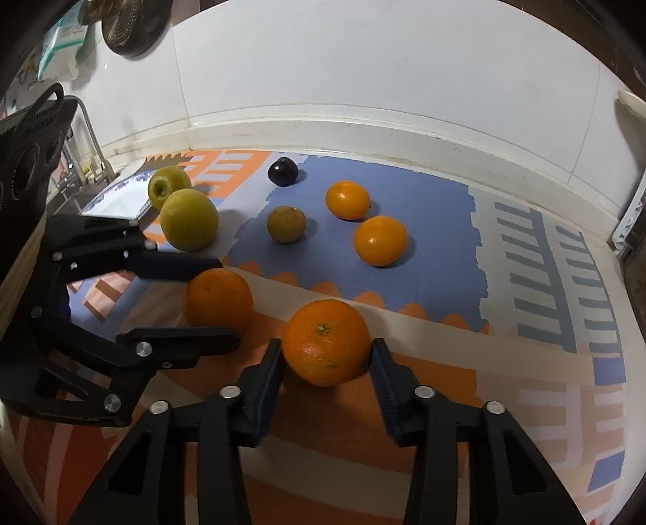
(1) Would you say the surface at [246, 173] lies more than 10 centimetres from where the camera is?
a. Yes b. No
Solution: a
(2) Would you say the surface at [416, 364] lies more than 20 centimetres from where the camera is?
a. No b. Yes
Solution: a
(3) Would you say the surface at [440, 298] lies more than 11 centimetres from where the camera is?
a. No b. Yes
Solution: b
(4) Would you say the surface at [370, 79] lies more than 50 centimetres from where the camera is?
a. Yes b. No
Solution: b
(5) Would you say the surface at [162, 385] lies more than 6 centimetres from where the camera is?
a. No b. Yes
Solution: b
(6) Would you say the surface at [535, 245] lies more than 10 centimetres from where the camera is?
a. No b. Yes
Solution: b
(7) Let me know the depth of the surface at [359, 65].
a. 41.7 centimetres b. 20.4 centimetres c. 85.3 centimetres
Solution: b
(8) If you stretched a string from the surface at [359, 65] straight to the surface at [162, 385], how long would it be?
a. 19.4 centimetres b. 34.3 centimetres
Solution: b
